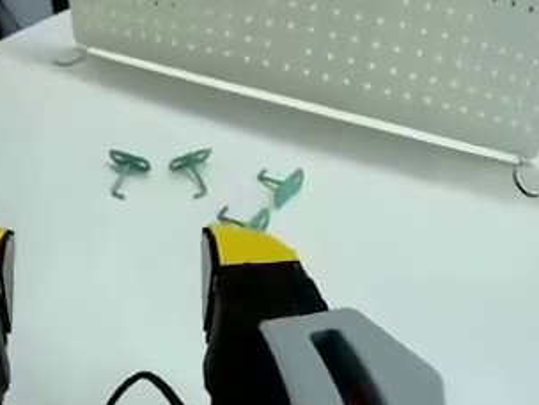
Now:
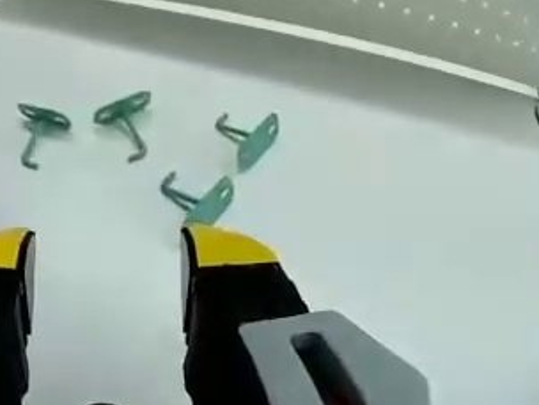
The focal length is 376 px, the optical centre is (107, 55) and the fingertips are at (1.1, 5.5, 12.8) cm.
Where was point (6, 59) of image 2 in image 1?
[88, 115]
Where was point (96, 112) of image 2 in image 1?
[171, 161]
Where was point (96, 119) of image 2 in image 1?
[170, 166]
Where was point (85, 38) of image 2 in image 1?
[148, 103]
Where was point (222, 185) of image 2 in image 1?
[261, 215]
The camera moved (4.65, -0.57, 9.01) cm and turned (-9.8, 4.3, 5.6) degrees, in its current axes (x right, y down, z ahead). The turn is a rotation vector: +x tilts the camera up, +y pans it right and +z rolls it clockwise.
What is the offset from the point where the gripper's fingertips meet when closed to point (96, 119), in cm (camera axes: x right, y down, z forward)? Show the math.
In image 1: (170, 166)
Lens distortion: small
Corrected for the turn = (170, 166) rotated by (9.8, -4.3, -5.6) degrees = (147, 93)
Shift in x = 147 − 96 = 51 px
Pixels from centre = 147 − 107 = 40 px
Depth = (focal length × move right − pixels from centre × move ahead) / shift = (376 × 4.65 − 40 × 9.01) / 51 = (1748.4 − 360.4) / 51 = 1388 / 51 = 27.2 cm
Right of the camera = (x − centre x) × depth / focal length = (96 − 107) × 27.2 / 376 = -0.8 cm
Down from the camera = (y − centre y) × depth / focal length = (119 − 55) × 27.2 / 376 = 4.6 cm
From the fingertips = (right, down, depth) − fingertips = (-0.8, 4.6, 27.2) − (1.1, 5.5, 12.8) = (-1.9, -0.9, 14.4) cm
Would closing now pinch that exact spot? no
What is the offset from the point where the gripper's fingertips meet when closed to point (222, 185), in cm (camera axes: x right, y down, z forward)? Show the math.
In image 1: (261, 215)
Lens distortion: too large to triangulate
Estimated depth ≈ 19.6 cm
Right of the camera ≈ 6.5 cm
Down from the camera ≈ 7.3 cm
From the fingertips = (right, down, depth) − fingertips = (6.5, 7.3, 19.6) − (1.1, 5.5, 12.8) = (5.4, 1.8, 6.8) cm
Would closing now pinch that exact spot? no
